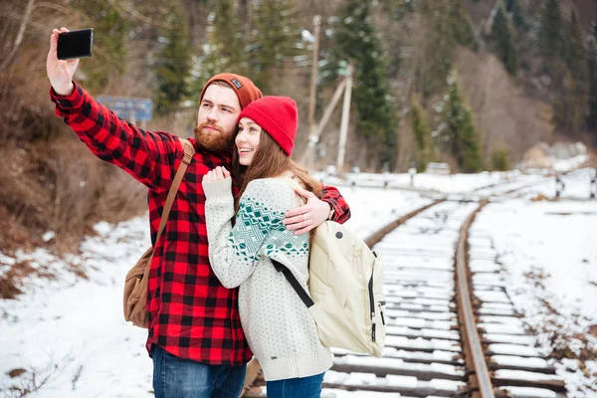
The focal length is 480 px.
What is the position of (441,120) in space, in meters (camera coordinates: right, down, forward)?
(12.17, -6.66, 41.34)

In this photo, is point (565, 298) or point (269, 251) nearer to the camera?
point (269, 251)

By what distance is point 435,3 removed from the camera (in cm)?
4847

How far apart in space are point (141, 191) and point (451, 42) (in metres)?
45.9

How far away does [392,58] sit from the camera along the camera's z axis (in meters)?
46.6

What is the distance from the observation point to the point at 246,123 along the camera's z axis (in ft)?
6.48

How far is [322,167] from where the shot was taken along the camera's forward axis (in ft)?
83.5

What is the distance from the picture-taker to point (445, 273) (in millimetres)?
7477

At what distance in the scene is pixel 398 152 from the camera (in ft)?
124

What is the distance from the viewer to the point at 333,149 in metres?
33.5

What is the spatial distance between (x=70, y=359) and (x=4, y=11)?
6.17 m

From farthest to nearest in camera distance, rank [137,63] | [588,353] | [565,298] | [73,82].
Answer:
[137,63], [565,298], [588,353], [73,82]

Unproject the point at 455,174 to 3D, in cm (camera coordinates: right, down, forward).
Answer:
(1087, -169, 3362)

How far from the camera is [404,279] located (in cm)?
708

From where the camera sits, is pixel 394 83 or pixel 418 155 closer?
pixel 418 155

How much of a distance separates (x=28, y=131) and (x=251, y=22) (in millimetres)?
31034

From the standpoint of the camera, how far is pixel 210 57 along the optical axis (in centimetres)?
2886

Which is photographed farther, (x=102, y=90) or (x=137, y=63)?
(x=137, y=63)

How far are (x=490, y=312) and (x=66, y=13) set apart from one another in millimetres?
8512

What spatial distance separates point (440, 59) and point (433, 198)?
1283 inches

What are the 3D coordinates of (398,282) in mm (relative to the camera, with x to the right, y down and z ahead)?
(1433, 1191, 6949)

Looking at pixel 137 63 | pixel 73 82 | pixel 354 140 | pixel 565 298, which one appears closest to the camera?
pixel 73 82

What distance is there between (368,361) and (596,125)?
23831 millimetres
